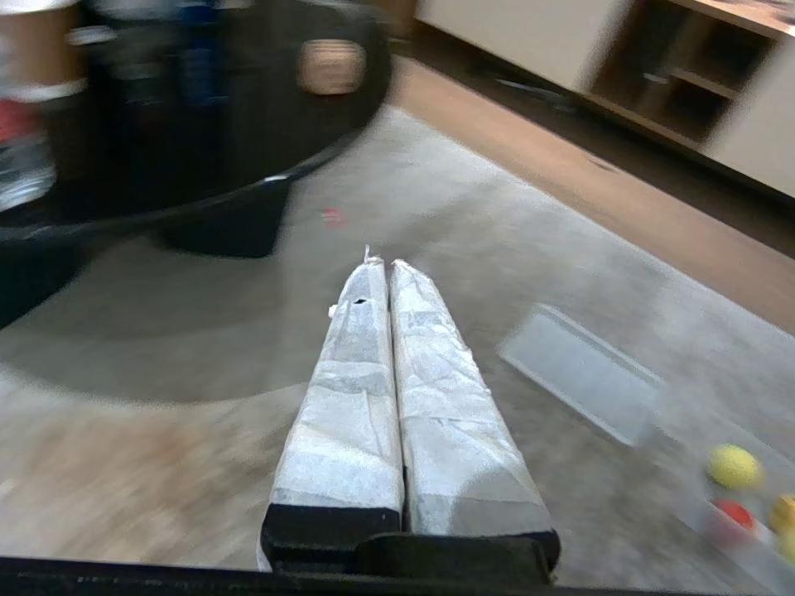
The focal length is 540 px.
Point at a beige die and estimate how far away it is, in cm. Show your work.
Location: (332, 56)
Opposite edges: (331, 39), (331, 94)
Apparent size = 94 - 39 = 55 px
Physical size: about 6.2 cm
Distance from the camera = focal length * physical size / apparent size = 540 * 6.2 / 55 = 60.9 cm
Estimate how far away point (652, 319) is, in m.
1.095
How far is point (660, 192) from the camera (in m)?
1.434
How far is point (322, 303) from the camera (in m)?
1.003
